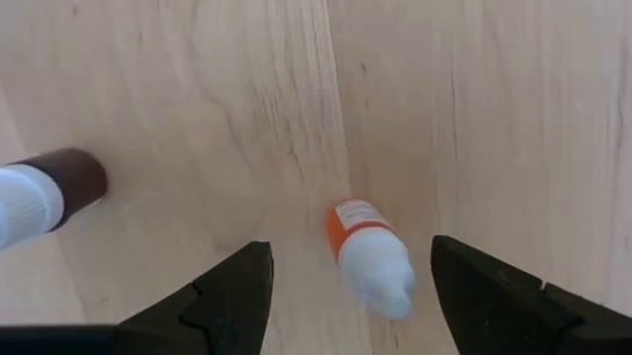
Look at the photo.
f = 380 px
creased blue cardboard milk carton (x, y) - Not in view.
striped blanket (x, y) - Not in frame.
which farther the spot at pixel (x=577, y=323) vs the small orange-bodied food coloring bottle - The small orange-bodied food coloring bottle.
